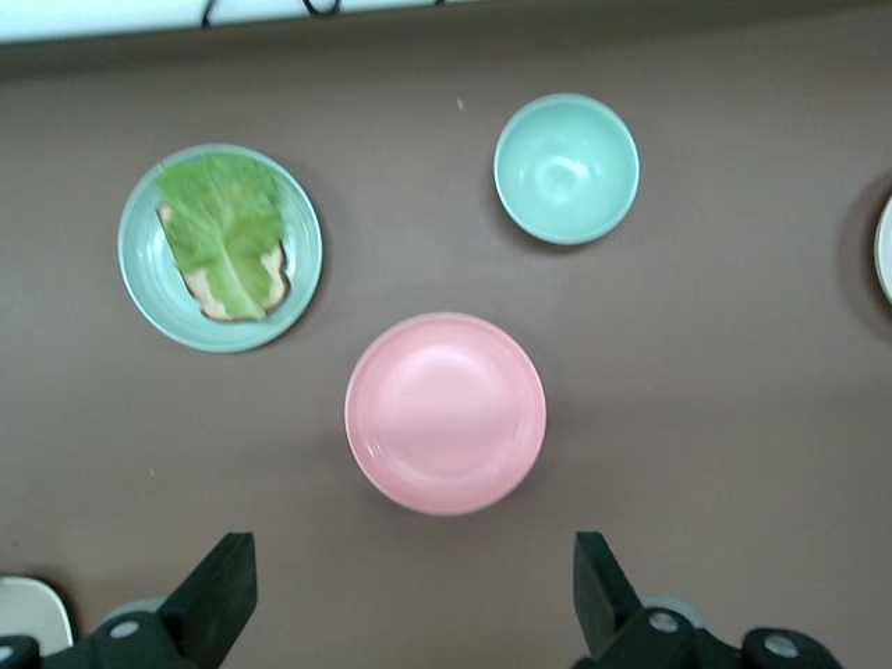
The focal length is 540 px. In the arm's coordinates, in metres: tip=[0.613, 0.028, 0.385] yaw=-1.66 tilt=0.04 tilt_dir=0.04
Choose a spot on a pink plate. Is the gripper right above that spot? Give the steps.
Pink plate: pixel (443, 411)
Where the gripper would land: (442, 381)
Offset right in the picture ≈ 0.000 m
Offset up in the picture ≈ -0.032 m
Picture right, in the arm's axes = (cos(yaw), sin(yaw)) = (cos(-1.66), sin(-1.66)) = (-0.089, -0.996)
Picture up, in the arm's axes = (-sin(yaw), cos(yaw)) = (0.996, -0.089)
Move = offset right * picture right + offset up * picture up = 0.000 * (-0.089, -0.996) + (-0.032) * (0.996, -0.089) = (-0.032, 0.003) m
New position = tip + move = (0.613, 0.028) + (-0.032, 0.003) = (0.581, 0.031) m
Length of the move = sqrt((-0.032)^2 + 0.003^2) = 0.032 m
Lined up (within 0.02 m)? 0.032 >= 0.02, so no
